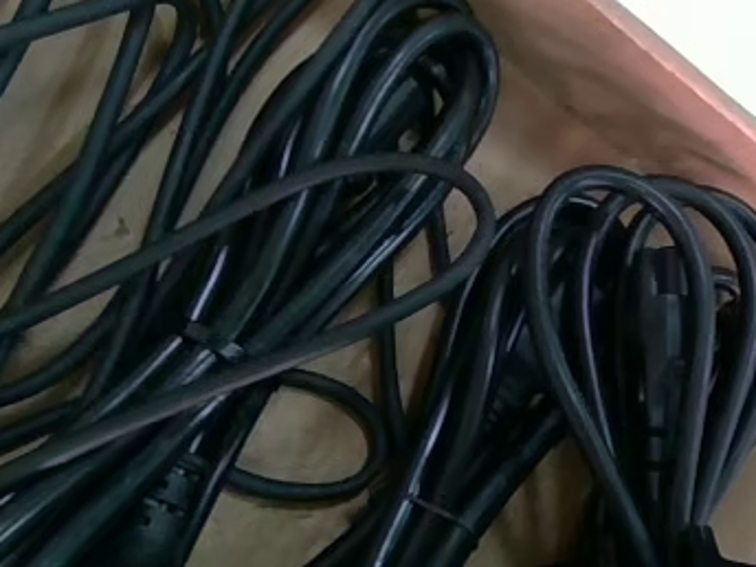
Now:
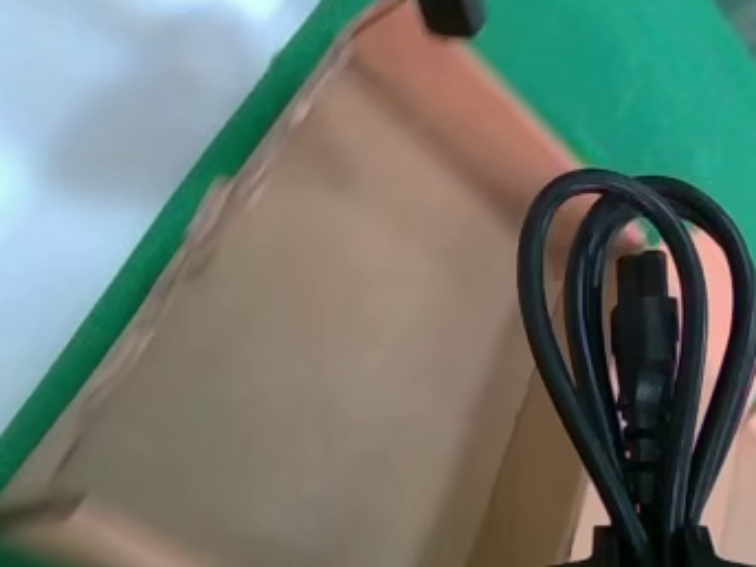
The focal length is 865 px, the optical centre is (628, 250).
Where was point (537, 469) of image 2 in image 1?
out of view
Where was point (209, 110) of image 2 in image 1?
out of view
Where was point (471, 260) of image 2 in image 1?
out of view
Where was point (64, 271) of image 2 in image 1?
out of view
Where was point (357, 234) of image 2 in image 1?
out of view
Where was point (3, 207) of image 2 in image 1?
out of view
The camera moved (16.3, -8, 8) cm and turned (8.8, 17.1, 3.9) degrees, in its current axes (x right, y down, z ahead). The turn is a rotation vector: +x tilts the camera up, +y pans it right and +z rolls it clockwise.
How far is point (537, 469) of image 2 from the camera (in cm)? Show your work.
Match in image 1: out of view, so can't triangulate
Depth by eye: about 38.9 cm
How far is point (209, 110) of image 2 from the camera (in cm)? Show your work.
Match in image 1: out of view, so can't triangulate
Depth by eye: about 36.0 cm
